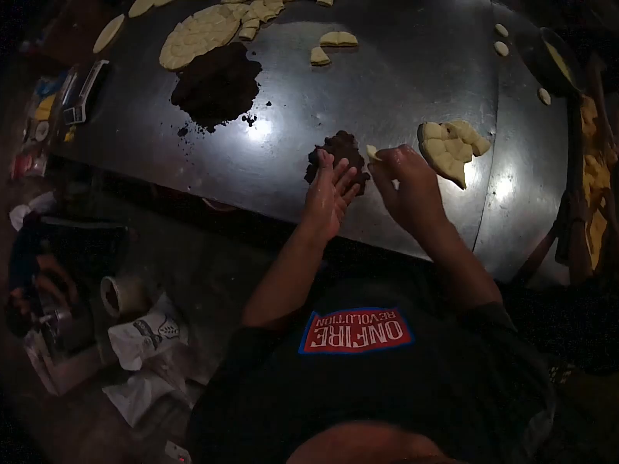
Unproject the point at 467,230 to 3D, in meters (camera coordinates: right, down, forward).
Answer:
(0.422, -0.004, 0.537)

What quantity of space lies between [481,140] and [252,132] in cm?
63.0

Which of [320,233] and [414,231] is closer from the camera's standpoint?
[414,231]

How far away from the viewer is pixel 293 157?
0.570m

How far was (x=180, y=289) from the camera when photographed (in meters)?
1.534

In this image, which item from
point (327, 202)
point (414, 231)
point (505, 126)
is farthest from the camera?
point (505, 126)

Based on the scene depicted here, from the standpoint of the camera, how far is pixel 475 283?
10.99 inches

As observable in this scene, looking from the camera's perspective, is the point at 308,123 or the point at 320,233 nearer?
the point at 320,233

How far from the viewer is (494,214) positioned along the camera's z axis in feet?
1.694

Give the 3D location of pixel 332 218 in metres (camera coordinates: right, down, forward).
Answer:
(0.036, -0.021, 0.373)

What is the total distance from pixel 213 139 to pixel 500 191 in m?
0.837

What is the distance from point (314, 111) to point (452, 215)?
45.9 centimetres

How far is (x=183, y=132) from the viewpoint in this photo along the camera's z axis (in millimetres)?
636

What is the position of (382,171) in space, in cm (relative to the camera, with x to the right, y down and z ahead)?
(9.3, -7.9, 29.0)

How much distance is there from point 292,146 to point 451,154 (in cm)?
40.7

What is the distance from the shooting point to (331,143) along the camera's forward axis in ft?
1.691

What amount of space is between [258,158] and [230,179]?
0.307 feet

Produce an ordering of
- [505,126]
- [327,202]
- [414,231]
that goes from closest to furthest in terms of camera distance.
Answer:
1. [414,231]
2. [327,202]
3. [505,126]

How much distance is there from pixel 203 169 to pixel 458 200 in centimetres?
70.8

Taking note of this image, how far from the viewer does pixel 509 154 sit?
0.491 metres

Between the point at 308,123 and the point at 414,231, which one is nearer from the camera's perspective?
the point at 414,231

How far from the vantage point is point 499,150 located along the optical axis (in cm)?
49.4

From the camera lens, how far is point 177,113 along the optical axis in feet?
2.088
